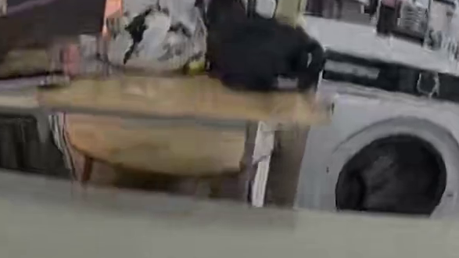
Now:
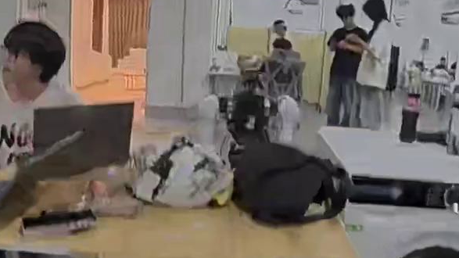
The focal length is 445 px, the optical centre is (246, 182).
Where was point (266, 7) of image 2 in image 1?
out of view
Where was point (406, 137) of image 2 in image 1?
[383, 30]
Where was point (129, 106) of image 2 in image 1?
out of view
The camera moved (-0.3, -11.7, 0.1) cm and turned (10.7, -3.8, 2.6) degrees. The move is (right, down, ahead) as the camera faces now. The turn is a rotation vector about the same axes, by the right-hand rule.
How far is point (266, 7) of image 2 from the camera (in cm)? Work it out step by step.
Match in image 1: out of view, so can't triangulate
Depth ≈ 702.7 cm
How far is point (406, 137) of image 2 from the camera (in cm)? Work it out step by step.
Match in image 1: (383, 30)
Lens distortion: too large to triangulate
Depth ≈ 146.6 cm
